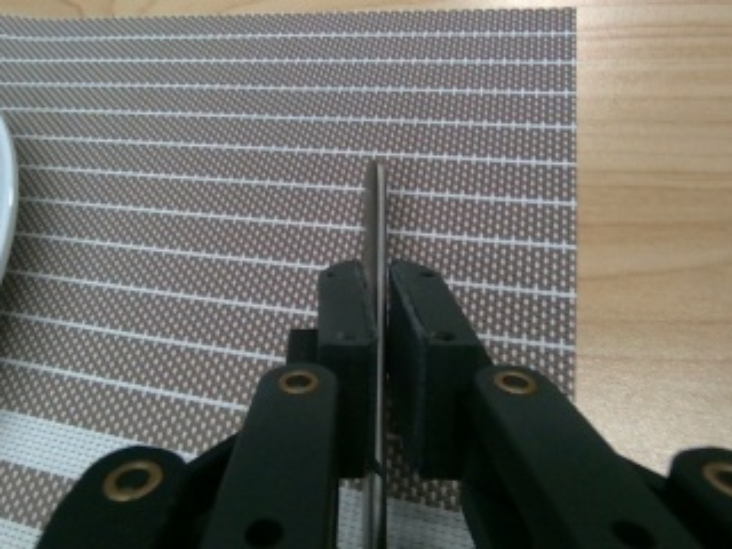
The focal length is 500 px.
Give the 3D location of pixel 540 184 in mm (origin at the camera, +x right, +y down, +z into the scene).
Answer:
(46, -24, 133)

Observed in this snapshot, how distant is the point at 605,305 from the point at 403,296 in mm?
55

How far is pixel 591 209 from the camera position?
0.420 feet

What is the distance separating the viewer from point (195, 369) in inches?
4.72

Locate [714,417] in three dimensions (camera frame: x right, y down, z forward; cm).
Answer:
(6.9, 2.9, 10.3)

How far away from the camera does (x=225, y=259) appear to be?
134 millimetres

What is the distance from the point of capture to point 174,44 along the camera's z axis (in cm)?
18.1

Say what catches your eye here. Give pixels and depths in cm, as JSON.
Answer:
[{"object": "striped placemat", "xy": [227, 172], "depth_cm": 14.8}]

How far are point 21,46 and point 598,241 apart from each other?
0.23 meters

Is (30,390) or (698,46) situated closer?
(30,390)

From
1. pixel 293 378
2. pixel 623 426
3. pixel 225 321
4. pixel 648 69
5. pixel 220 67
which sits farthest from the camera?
pixel 220 67

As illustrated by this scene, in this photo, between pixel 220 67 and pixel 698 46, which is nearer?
pixel 698 46

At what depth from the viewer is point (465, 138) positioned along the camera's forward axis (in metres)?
0.14

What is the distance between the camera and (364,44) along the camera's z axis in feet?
0.55

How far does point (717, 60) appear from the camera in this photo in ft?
0.48

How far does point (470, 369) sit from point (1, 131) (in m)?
0.15

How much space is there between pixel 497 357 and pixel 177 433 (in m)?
0.08

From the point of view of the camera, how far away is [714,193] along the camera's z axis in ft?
0.41
